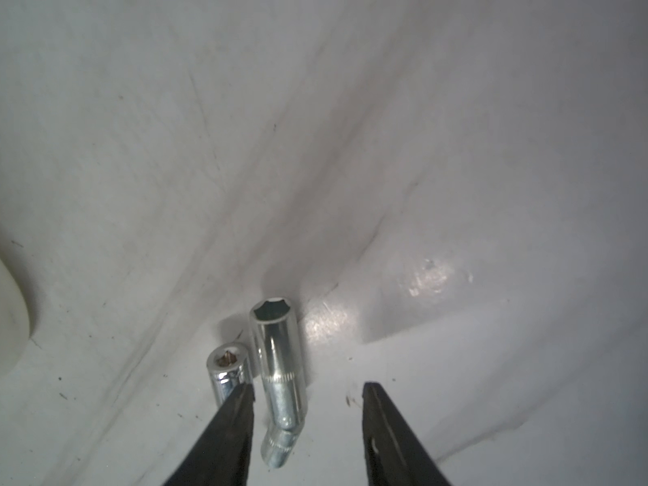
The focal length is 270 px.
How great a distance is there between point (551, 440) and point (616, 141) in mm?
111

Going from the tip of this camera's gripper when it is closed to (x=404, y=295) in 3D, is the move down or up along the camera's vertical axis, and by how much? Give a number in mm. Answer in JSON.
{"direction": "up", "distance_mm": 32}

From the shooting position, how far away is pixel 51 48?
8.0 cm

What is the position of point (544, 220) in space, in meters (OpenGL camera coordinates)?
(0.070, 0.007, -0.091)

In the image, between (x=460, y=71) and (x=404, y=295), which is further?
(x=404, y=295)

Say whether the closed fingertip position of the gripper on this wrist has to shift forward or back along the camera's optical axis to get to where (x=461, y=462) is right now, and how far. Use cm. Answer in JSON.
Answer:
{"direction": "forward", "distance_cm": 3.2}

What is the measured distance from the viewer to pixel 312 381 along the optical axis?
119 mm

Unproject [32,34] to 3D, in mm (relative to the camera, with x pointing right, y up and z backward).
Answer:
(-91, 61, -79)

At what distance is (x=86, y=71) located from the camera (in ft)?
0.270

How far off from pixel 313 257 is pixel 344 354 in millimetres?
42

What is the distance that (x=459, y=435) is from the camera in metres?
0.122

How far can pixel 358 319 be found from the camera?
10.7 centimetres

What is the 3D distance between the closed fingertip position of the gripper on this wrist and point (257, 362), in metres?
0.033

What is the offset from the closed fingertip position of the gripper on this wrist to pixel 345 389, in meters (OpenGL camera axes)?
(0.014, -0.008, -0.024)

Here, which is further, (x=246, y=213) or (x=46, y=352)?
(x=46, y=352)

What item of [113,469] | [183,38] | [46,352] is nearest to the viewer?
[183,38]

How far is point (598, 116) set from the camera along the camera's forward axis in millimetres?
82

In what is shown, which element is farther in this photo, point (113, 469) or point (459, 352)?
point (113, 469)

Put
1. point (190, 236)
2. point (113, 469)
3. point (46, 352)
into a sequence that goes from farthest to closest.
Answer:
point (113, 469) → point (46, 352) → point (190, 236)

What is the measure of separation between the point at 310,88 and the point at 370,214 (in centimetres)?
4.1

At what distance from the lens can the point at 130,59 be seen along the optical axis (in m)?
0.081

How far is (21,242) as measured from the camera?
103mm

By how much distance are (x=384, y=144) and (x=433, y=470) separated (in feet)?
0.261

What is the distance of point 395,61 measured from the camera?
79 millimetres

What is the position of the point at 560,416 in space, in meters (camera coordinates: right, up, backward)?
(0.095, -0.065, -0.115)

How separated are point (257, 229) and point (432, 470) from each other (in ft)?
0.259

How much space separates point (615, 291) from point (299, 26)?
0.129 meters
